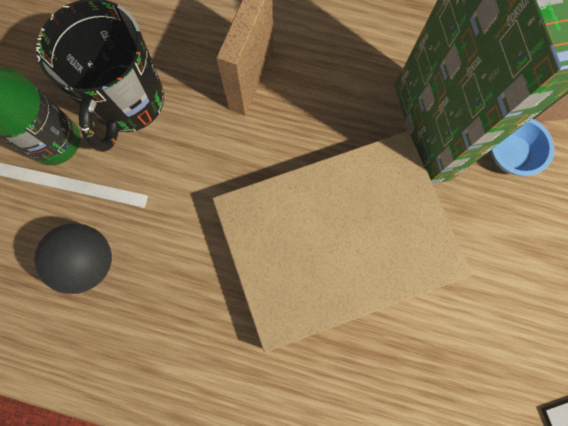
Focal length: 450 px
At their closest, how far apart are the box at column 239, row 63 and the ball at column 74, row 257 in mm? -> about 156 millimeters
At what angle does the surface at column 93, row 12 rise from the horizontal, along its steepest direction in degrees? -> about 87 degrees
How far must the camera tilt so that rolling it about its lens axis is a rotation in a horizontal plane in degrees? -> about 12 degrees
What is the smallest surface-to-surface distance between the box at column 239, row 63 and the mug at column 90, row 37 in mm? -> about 58 millimeters
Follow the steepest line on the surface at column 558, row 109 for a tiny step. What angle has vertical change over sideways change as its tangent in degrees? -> about 90 degrees
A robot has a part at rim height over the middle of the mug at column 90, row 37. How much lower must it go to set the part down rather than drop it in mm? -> about 84 millimeters
